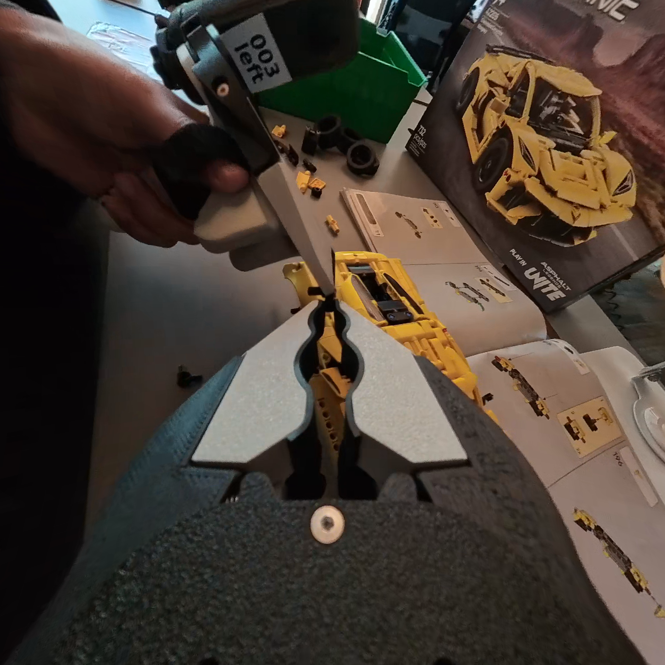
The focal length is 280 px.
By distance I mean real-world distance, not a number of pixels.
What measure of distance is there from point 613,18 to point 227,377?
19.96 inches

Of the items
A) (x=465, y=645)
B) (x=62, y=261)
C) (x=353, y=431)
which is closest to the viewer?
(x=465, y=645)

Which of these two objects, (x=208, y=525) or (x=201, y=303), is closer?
(x=208, y=525)

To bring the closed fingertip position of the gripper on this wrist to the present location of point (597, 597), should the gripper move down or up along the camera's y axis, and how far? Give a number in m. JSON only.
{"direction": "down", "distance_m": 0.057}

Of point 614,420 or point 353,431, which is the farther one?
point 614,420

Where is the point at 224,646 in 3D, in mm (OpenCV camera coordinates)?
(-14, 42, 38)

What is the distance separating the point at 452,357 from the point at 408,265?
17.4 cm

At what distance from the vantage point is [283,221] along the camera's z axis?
134 mm

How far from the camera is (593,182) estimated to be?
0.321 metres

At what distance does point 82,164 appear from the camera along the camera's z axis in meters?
0.161

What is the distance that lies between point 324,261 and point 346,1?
0.145 m

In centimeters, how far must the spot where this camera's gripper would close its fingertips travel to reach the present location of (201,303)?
13.2

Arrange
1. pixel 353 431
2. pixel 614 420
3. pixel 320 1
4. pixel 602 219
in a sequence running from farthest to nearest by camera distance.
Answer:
pixel 602 219
pixel 614 420
pixel 320 1
pixel 353 431

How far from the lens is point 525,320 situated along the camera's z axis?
33.3 cm

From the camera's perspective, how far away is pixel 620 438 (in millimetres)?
290

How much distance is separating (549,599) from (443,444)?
29mm

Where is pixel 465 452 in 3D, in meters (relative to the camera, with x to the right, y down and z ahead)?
(0.031, 0.028, 0.066)

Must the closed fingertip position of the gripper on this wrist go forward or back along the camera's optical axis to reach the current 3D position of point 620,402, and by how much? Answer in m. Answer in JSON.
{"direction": "forward", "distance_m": 0.185}

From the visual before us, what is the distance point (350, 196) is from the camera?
36.7cm

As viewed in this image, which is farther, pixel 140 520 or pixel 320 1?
pixel 320 1

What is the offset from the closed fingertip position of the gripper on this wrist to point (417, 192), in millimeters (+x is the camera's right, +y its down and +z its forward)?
(139, -211, 299)

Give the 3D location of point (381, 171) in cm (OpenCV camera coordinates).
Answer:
(7.8, -25.8, 44.9)

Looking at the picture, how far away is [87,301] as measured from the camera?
189 millimetres

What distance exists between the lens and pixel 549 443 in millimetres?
263

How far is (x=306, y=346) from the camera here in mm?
101

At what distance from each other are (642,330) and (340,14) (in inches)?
112.20

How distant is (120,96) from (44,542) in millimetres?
210
